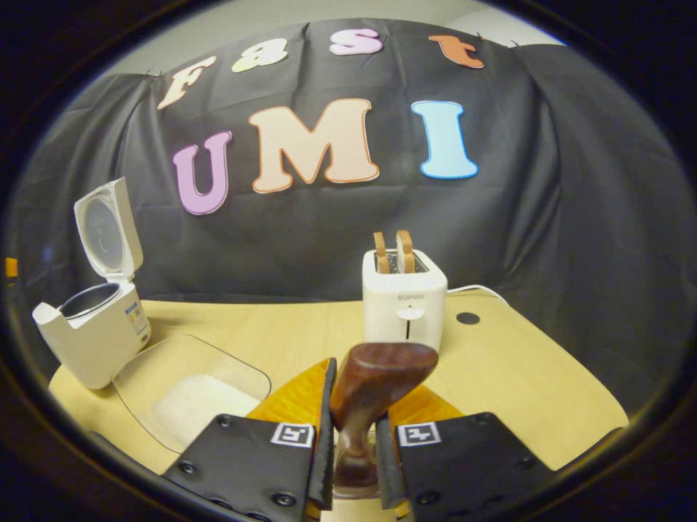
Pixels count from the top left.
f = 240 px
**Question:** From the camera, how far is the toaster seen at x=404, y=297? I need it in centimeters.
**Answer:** Approximately 29.5 centimeters

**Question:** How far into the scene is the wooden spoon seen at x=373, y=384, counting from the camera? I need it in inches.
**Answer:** Approximately 2.6 inches

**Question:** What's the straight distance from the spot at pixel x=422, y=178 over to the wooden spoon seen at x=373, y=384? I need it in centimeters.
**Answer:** Approximately 62.4 centimeters

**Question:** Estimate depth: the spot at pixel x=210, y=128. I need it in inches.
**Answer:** Approximately 21.8 inches

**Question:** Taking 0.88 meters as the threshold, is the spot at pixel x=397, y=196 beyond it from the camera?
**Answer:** No

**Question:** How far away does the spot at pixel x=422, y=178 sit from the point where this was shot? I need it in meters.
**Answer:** Approximately 0.576 meters

